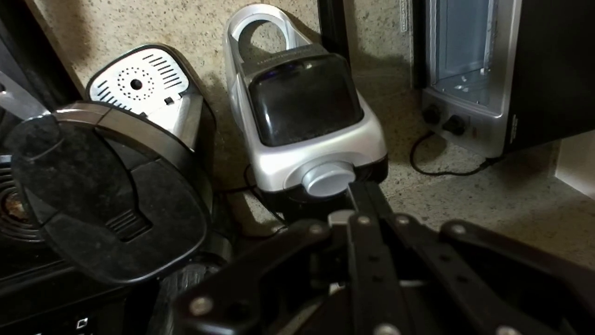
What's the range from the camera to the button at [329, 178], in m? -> 0.249 metres.
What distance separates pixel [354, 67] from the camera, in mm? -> 654 millimetres.
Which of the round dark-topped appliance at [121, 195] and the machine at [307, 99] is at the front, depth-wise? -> The machine.
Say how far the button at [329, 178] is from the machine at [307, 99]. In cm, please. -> 6.1 centimetres.
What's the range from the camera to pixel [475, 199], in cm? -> 77.8 centimetres.
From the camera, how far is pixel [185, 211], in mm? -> 360 millimetres.
